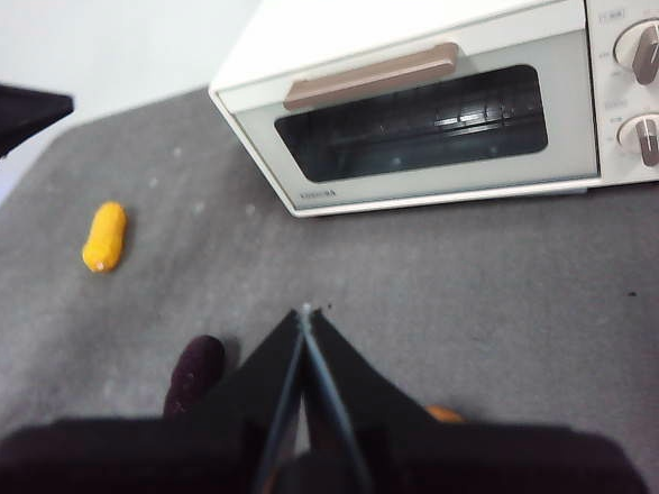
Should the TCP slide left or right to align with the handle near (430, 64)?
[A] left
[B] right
[B] right
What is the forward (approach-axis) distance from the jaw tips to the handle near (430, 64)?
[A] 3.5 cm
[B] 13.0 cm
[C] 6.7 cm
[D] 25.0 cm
[D] 25.0 cm
